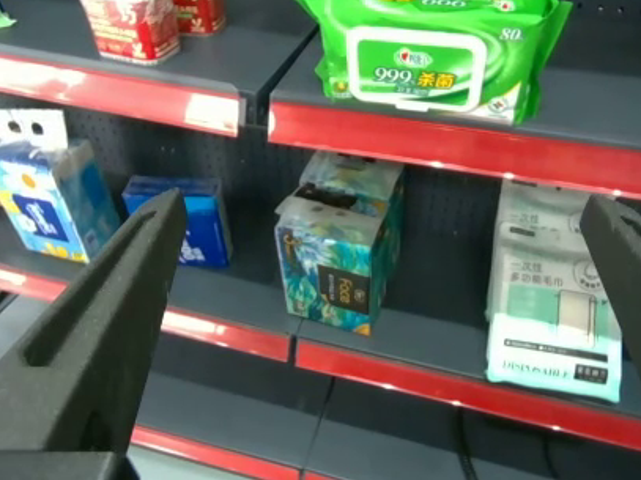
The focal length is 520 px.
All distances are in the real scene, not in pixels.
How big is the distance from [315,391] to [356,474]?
7.24 inches

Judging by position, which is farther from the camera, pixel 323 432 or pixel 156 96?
pixel 323 432

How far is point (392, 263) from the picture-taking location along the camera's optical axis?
80.4cm

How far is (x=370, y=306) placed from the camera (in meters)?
0.714

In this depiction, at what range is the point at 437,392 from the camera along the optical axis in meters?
0.717

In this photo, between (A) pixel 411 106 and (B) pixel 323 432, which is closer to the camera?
(A) pixel 411 106

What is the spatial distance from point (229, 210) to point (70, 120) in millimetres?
344

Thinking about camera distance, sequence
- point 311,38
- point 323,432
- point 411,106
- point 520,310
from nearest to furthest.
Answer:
point 411,106
point 311,38
point 520,310
point 323,432

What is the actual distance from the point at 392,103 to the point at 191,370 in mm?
832

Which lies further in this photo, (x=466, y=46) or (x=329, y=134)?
(x=329, y=134)

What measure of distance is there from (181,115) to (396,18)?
231 millimetres

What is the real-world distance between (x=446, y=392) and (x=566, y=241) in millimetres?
282

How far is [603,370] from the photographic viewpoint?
0.671 metres

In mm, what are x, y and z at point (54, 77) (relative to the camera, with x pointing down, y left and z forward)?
(-168, 274, 551)

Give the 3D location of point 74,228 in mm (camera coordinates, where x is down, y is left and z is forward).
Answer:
(-17, 369, 807)

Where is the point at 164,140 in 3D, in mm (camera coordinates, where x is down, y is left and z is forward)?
(-180, 279, 955)

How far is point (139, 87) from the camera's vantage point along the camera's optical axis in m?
0.523

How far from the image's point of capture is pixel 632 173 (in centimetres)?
42.7

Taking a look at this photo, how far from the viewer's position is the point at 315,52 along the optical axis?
564 millimetres

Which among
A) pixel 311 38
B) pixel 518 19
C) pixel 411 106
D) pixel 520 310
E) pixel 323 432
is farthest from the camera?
pixel 323 432

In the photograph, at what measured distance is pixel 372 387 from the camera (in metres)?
1.078

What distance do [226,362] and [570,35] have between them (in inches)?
34.81

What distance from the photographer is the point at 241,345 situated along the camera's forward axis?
0.782 meters
